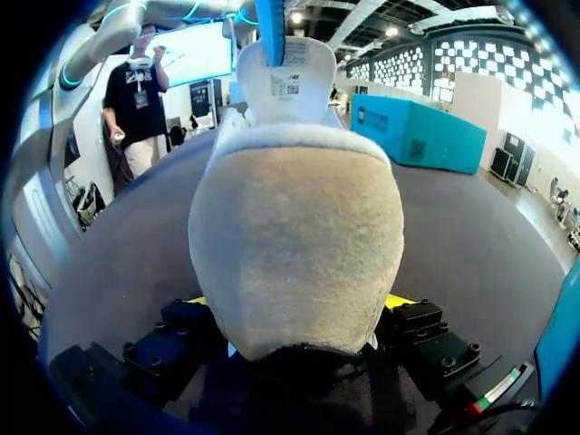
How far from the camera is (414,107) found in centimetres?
27.1

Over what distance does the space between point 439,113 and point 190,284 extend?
49.3cm

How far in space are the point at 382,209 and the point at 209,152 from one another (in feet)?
1.634

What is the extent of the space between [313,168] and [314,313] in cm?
4.2

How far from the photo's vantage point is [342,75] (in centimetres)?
519.5

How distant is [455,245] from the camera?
169 mm

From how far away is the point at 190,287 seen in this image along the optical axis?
0.437ft

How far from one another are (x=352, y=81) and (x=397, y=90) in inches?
65.30

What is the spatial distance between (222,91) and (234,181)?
16.968ft

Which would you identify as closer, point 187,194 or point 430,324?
point 430,324

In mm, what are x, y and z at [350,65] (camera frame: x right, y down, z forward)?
(1699, -5634, 4954)

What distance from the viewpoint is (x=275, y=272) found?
51 millimetres

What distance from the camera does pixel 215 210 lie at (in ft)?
0.163

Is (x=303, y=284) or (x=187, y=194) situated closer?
(x=303, y=284)

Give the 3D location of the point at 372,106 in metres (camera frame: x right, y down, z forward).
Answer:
(0.190, -0.315, 0.422)

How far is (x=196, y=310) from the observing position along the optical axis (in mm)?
68

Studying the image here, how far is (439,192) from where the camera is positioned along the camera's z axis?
0.267 m

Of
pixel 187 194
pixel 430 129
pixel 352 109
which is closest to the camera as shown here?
pixel 187 194

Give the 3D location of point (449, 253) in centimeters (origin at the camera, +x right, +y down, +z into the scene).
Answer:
(15.9, 3.3, 16.0)

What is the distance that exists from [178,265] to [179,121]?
4046 mm

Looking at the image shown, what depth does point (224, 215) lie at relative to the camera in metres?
0.049

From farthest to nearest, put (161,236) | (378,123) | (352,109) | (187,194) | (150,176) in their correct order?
(352,109), (378,123), (150,176), (187,194), (161,236)

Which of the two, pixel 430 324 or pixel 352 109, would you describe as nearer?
pixel 430 324
